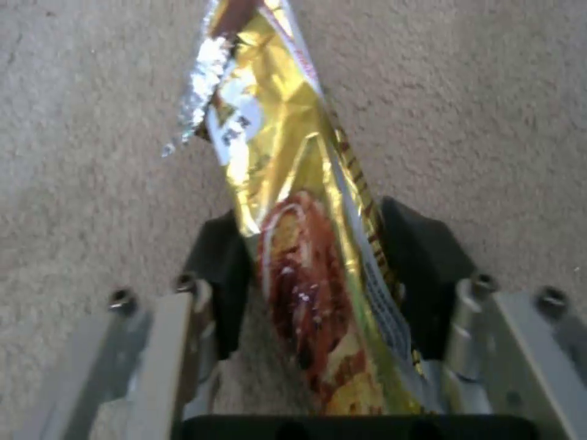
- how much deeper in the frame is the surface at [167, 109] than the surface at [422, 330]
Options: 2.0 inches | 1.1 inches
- 2.0 inches
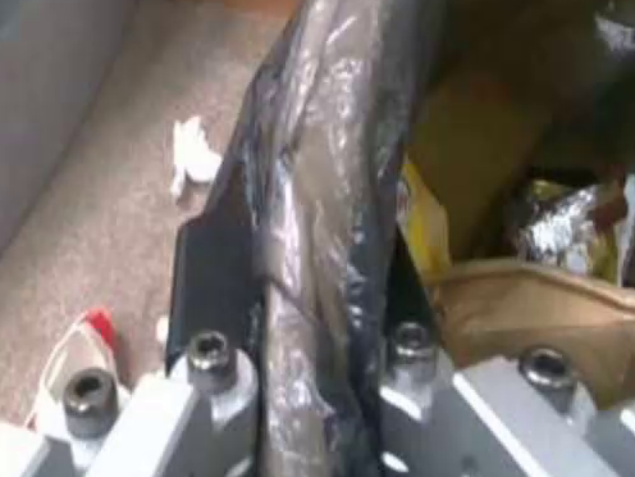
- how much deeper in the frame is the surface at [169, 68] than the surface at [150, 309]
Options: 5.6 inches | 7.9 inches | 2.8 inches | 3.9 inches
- 7.9 inches
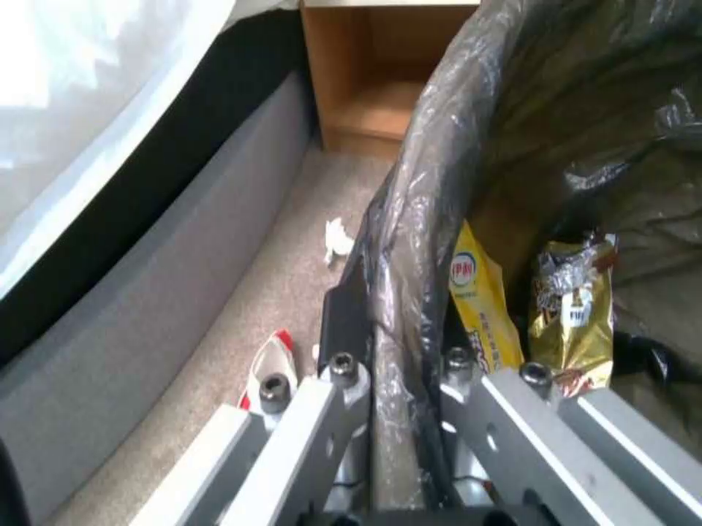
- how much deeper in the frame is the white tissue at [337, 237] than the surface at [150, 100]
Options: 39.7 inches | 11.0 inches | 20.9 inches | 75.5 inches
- 11.0 inches
